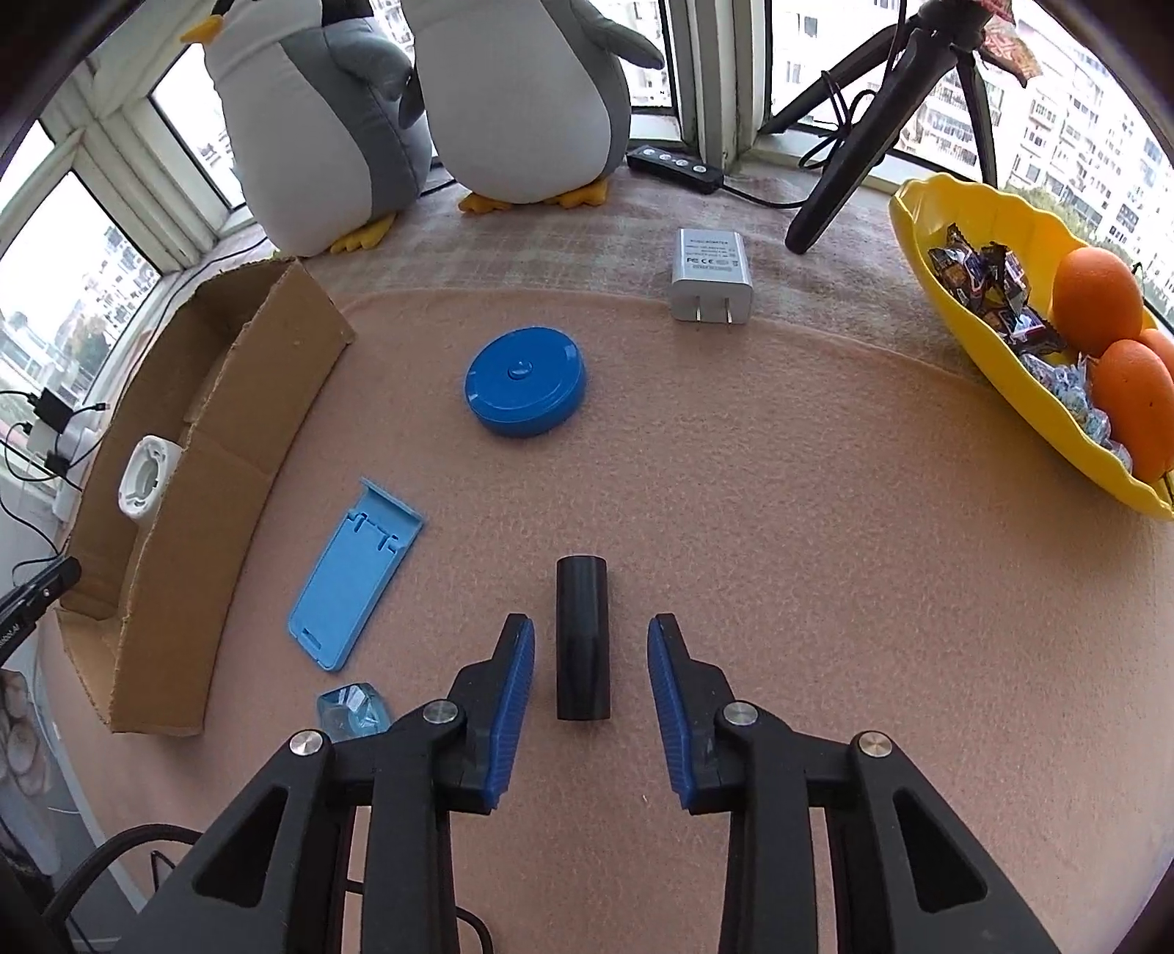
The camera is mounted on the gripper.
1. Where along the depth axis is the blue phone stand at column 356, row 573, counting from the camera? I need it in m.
0.165 meters
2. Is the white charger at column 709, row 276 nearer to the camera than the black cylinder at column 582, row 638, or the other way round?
the black cylinder
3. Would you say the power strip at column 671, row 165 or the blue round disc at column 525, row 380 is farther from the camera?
the power strip
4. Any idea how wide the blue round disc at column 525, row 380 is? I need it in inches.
1.9 inches
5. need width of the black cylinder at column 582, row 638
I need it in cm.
1.7 centimeters
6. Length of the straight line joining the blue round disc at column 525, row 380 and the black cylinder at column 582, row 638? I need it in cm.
10.0 centimeters
